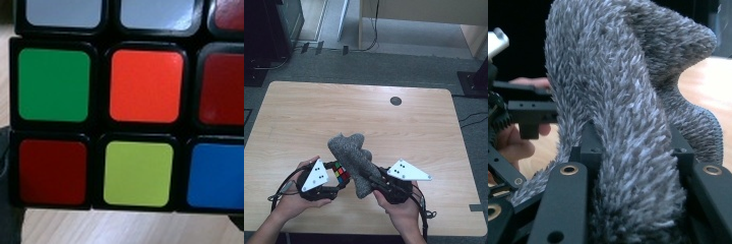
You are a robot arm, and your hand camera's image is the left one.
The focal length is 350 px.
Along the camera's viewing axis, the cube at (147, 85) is 8 centimeters out.
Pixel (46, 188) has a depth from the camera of 9 centimeters.
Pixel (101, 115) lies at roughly 9 centimeters from the camera.
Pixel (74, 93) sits 8 centimeters from the camera.
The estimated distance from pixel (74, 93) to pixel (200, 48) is 3 centimeters.
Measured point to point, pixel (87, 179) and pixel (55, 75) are 3 centimeters apart.
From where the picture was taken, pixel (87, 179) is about 9 centimeters away.
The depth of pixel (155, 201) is 9 centimeters.
